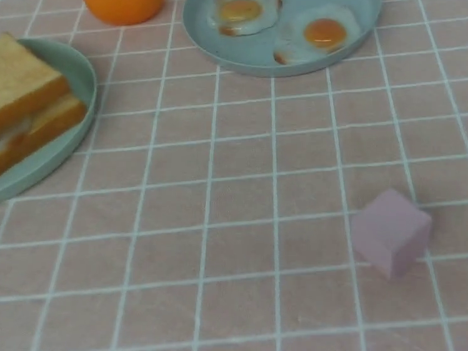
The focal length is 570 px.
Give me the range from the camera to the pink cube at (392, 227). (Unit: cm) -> I'd say 33.3 centimeters.
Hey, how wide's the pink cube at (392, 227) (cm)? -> Probably around 4.7 centimeters.
